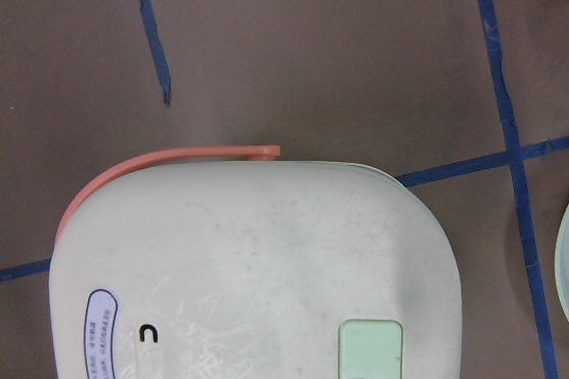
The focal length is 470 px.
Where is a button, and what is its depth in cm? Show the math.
Location: (370, 348)
Edges: (338, 368), (401, 368)
Size in pixels = 401 - 338 = 63 px
Physical size ≈ 2.6 cm
Depth = focal length × physical size / size in pixels = 470 × 2.6 / 63 = 19.4 cm
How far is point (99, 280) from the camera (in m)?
0.200
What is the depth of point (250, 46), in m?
0.355
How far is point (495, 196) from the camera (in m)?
0.356
